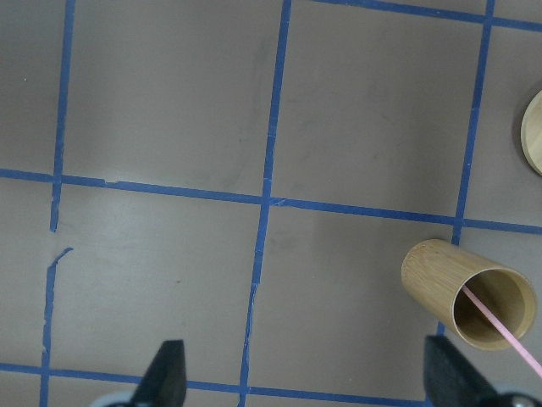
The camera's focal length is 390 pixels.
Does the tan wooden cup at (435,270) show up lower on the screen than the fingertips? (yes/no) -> No.
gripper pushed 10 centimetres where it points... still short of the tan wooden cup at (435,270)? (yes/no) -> Yes.
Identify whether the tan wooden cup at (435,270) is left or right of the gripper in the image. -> The tan wooden cup at (435,270)? right.
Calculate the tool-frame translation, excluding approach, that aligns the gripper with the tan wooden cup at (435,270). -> Move 15.6 centimetres right and 3.9 centimetres down.
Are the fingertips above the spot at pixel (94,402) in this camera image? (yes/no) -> Yes.
